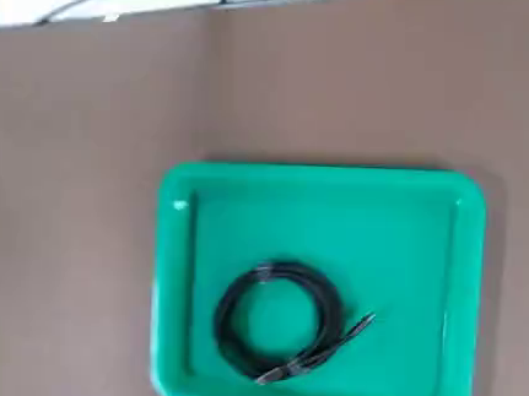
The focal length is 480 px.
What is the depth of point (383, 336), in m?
0.49
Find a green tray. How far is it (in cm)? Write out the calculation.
Pixel: (394, 236)
Endpoints: (153, 288), (478, 307)
Size in the image = √((478 - 153)² + (307 - 288)²) = 326 px
Actual size ≈ 33.6 cm
Distance = focal length · actual size / size in the image = 480 · 33.6 / 326 = 49.5 cm
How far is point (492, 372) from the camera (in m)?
0.47
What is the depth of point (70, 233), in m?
0.57
